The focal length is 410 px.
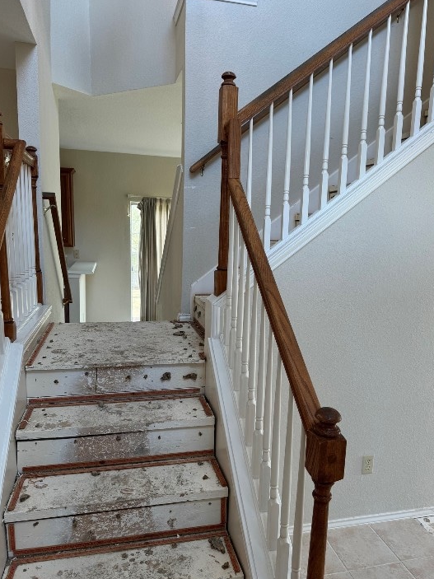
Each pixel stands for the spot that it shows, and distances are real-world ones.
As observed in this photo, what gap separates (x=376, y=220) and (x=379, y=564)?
182cm

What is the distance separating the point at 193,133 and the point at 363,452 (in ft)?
7.45

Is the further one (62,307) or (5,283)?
(62,307)

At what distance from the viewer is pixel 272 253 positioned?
2069 mm

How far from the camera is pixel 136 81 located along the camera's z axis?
10.7ft

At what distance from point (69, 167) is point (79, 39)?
7.85ft

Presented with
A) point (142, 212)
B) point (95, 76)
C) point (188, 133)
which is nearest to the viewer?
point (188, 133)

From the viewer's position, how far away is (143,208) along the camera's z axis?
588 cm

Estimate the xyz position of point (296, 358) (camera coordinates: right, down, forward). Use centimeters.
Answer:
(23, 20, 119)

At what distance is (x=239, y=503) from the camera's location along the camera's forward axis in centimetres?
148

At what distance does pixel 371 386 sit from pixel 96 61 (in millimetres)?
3269

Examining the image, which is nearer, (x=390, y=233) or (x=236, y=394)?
(x=236, y=394)

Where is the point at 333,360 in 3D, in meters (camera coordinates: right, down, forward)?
(0.65, 0.40, 2.26)

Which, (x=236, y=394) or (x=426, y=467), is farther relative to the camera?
(x=426, y=467)

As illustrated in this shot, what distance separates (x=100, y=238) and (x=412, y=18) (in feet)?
14.3

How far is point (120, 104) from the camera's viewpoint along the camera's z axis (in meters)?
3.76

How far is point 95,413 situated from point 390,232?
69.4 inches

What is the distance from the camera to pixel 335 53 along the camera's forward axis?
203cm

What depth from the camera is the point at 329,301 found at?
2.21 metres

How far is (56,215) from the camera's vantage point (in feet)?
10.8

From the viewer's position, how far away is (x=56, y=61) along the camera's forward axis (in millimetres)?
3176

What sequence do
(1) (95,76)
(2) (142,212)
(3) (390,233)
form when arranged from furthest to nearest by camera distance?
(2) (142,212)
(1) (95,76)
(3) (390,233)

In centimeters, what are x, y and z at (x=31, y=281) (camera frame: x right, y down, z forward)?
(-103, -5, 227)
